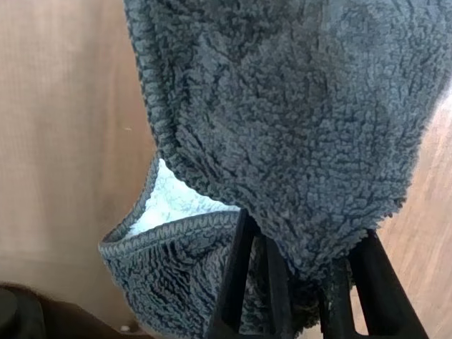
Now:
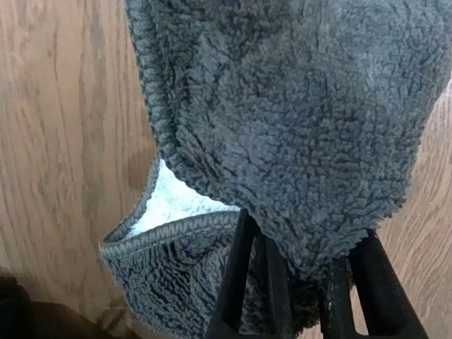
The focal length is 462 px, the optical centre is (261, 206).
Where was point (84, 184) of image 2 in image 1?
out of view
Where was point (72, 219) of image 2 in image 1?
out of view
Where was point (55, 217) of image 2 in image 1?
out of view
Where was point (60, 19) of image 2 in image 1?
out of view
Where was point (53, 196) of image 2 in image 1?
out of view
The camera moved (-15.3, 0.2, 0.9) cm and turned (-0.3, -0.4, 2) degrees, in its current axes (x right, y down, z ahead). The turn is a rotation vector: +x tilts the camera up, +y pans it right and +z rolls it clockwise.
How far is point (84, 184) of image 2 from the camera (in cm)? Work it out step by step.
In image 1: out of view, so can't triangulate
Depth by eye ≈ 45.2 cm
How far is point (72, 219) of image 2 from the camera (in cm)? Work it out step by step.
In image 1: out of view, so can't triangulate
Depth by eye ≈ 46.7 cm
